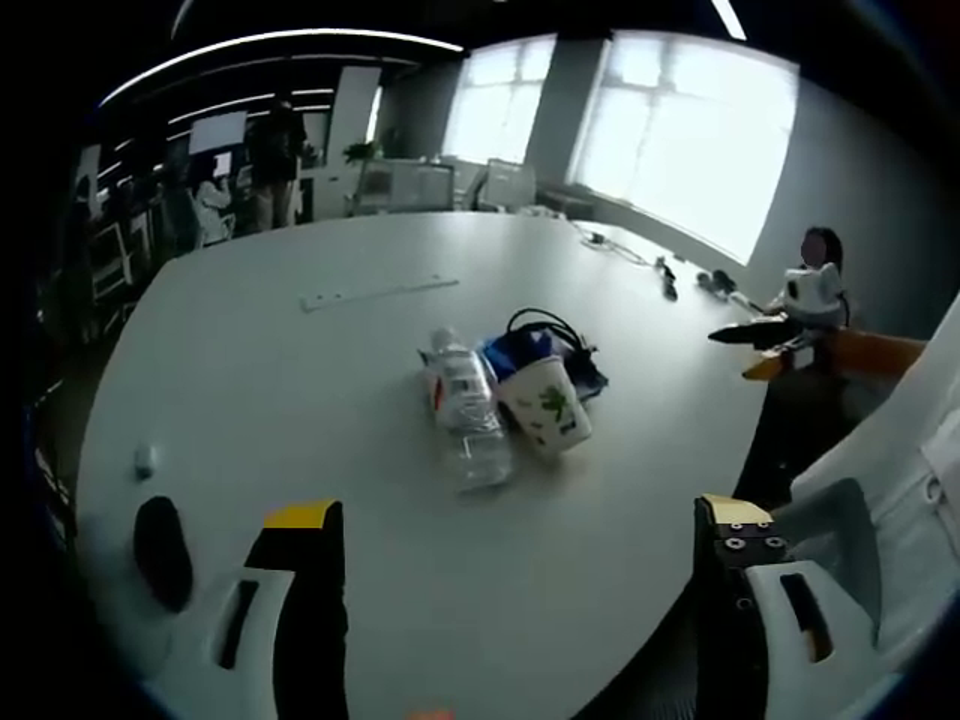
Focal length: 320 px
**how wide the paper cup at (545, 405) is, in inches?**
About 2.3 inches.

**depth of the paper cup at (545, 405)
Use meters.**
About 0.274 meters.

